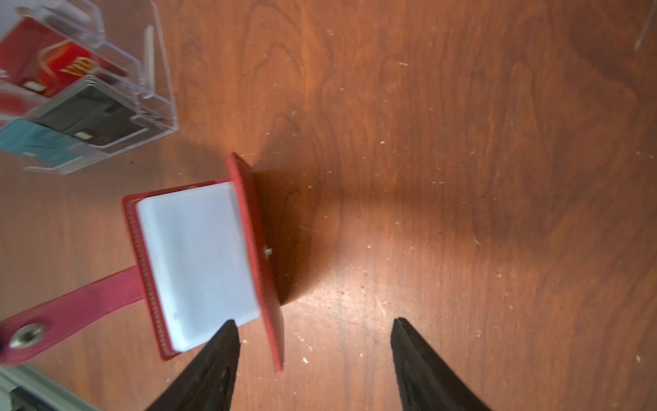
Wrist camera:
- alignment offset from the gripper axis to the red VIP card at 44,62: left by 7.5 inches and up by 3.8 inches
- TCP to the red VIP card at 44,62 along tool axis: 5.1 inches
